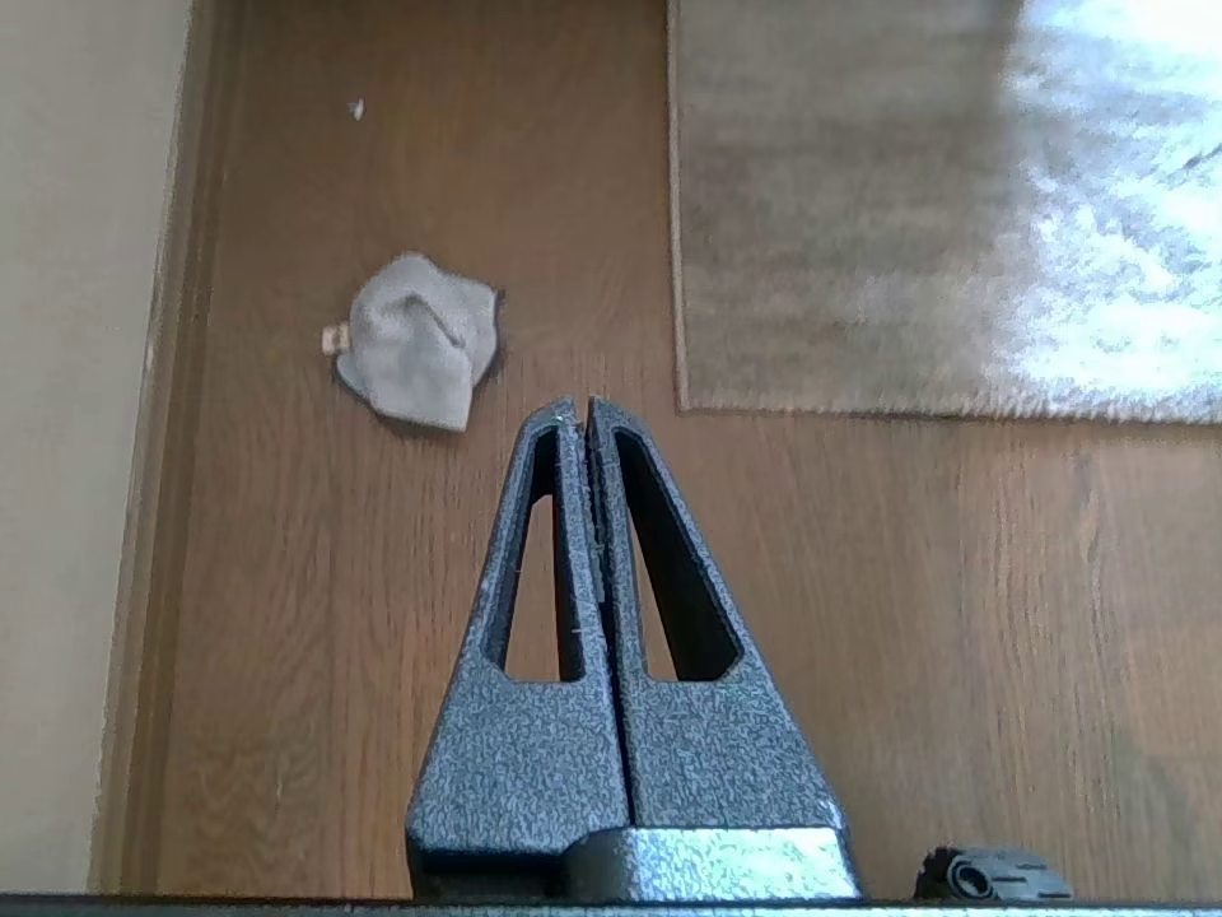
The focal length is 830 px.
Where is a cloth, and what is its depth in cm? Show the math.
Location: (419, 336)
Endpoints: (379, 416), (441, 268)
Apparent size = √((441 - 379)² + (416 - 268)²) = 160 px
True size ≈ 12.9 cm
Depth = focal length × true size / apparent size = 830 × 12.9 / 160 = 66.9 cm
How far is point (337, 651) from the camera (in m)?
0.65
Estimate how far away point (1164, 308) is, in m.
0.71
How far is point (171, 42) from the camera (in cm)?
64.5
